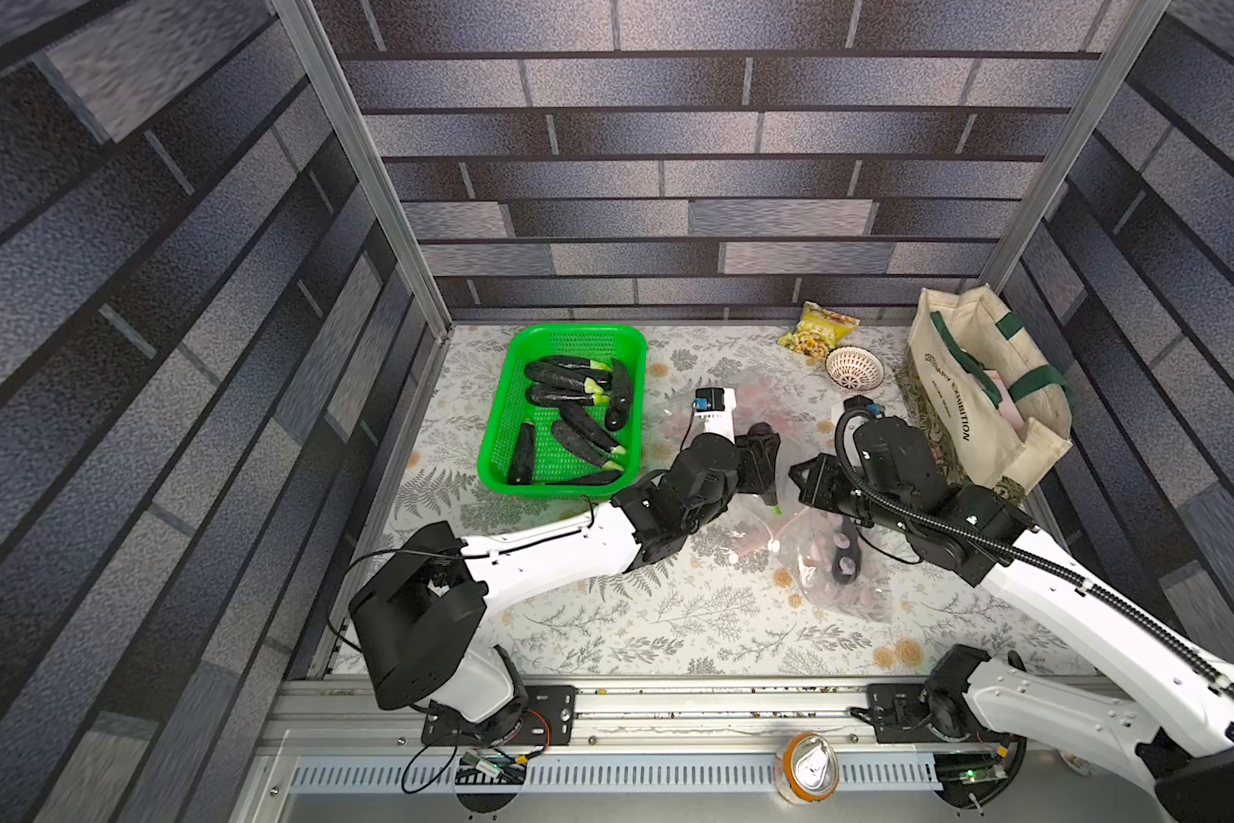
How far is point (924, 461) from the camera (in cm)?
54.6
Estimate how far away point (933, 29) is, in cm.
82.7
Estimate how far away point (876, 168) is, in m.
1.00
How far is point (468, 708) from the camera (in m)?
0.60
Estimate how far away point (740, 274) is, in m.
1.18
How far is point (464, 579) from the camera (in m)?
0.46
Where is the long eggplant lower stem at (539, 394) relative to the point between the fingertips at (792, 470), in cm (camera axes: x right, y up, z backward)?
-42.3, 9.5, -30.2
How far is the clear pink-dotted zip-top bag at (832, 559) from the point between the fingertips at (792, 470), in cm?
19.7
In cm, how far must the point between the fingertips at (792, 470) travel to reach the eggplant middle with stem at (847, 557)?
20.0
